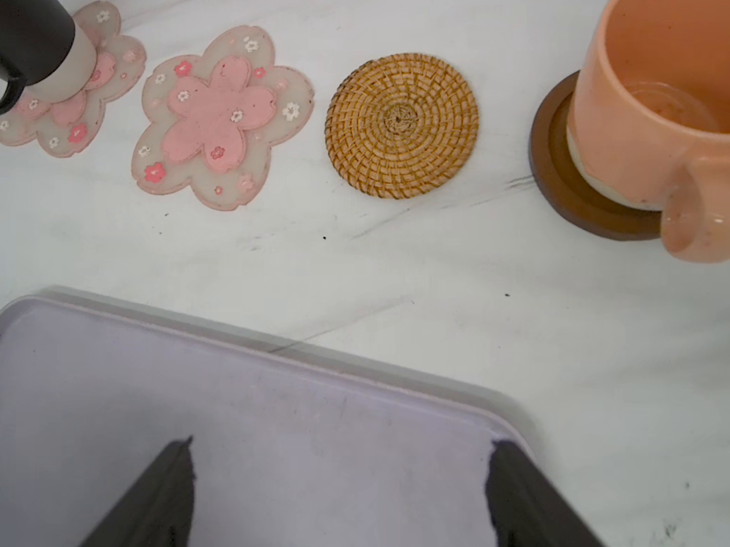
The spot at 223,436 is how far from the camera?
30.0 cm.
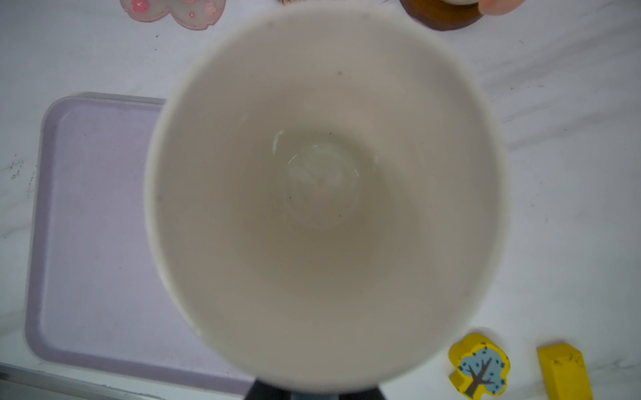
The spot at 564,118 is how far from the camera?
22.6 cm.
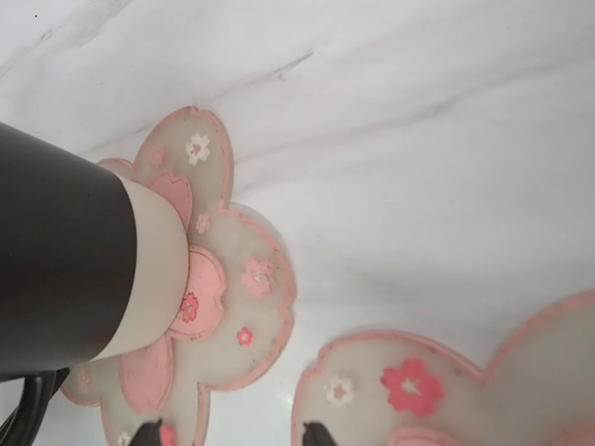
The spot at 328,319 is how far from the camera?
13.4 cm.
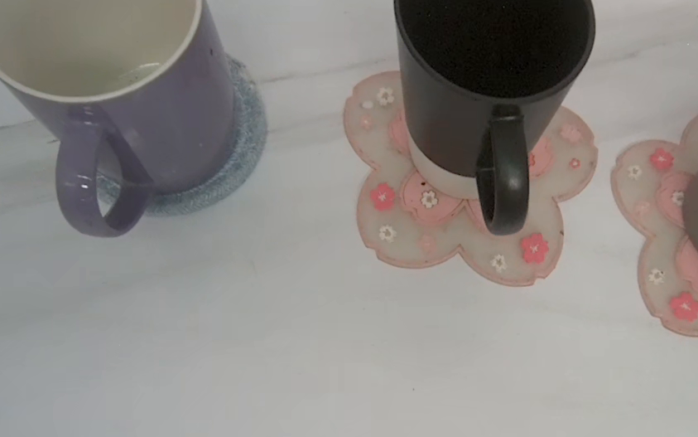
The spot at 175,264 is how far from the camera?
31.6 cm.
